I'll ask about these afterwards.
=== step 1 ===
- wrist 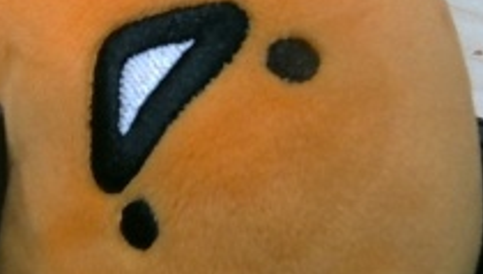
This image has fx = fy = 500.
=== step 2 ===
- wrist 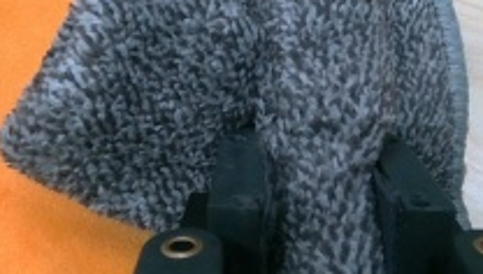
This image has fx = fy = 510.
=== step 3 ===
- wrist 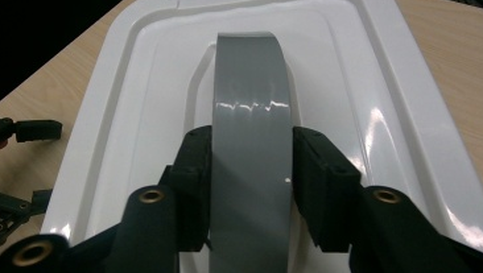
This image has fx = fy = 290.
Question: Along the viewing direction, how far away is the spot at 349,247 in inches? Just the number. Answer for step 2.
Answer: 3.2

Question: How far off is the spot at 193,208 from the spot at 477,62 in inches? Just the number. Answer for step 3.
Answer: 13.1

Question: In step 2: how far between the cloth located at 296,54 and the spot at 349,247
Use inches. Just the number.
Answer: 1.4

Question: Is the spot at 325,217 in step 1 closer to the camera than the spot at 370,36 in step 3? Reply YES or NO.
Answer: YES

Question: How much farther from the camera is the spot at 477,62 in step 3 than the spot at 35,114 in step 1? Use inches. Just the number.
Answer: 8.4

